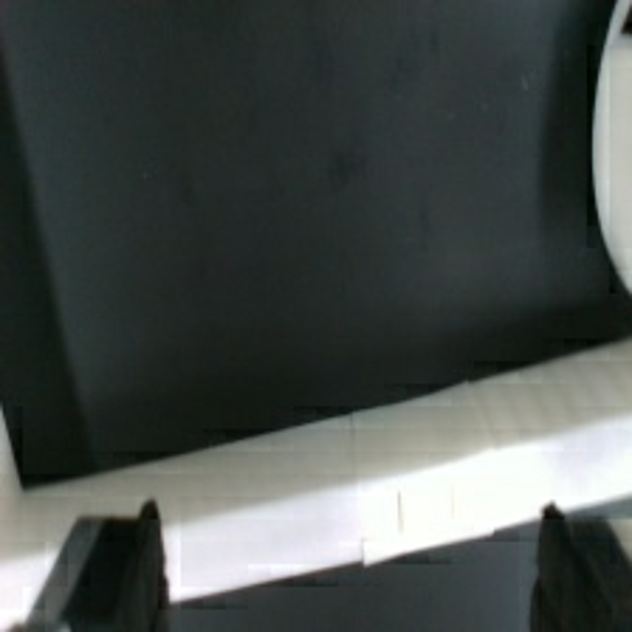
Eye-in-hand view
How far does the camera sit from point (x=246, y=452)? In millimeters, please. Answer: 186 mm
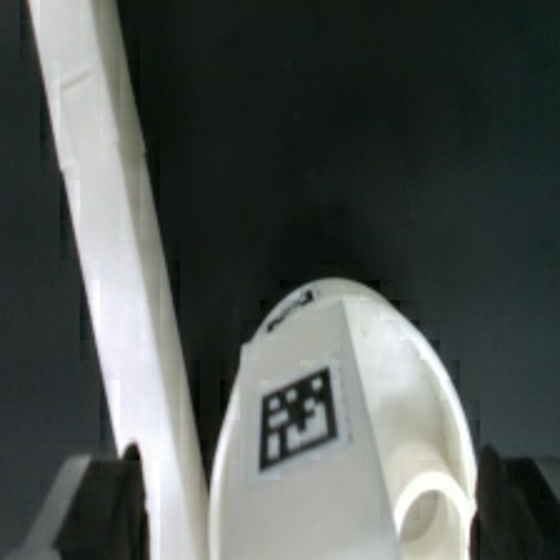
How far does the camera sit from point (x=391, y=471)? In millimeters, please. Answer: 160 mm
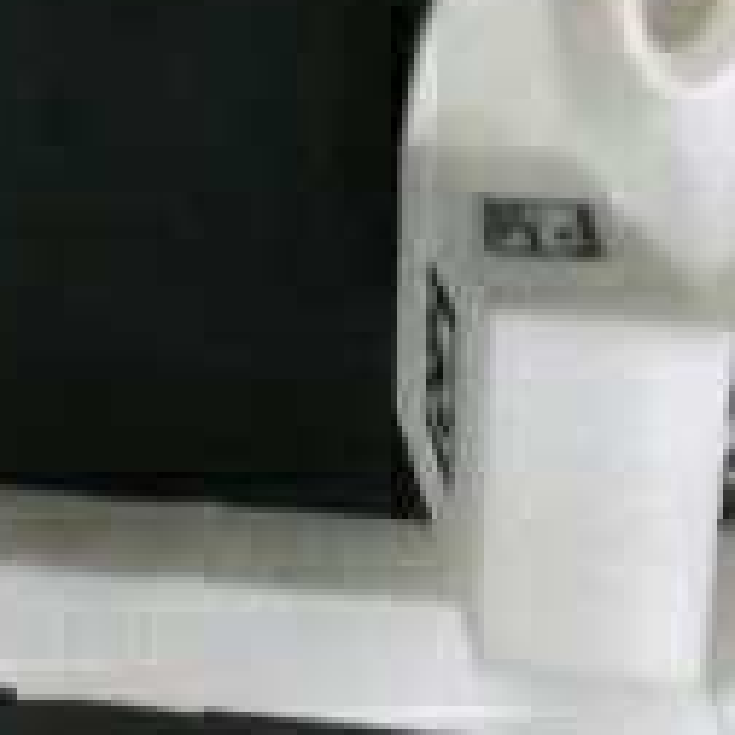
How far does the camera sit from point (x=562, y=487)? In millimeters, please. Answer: 146 mm
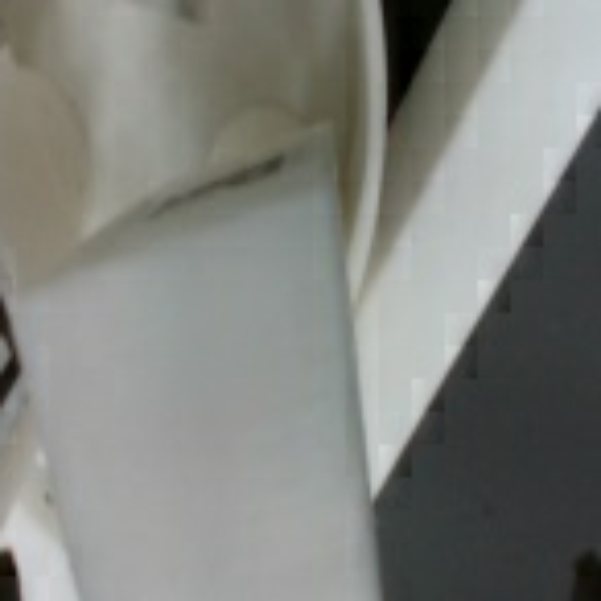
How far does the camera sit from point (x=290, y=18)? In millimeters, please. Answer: 142 mm
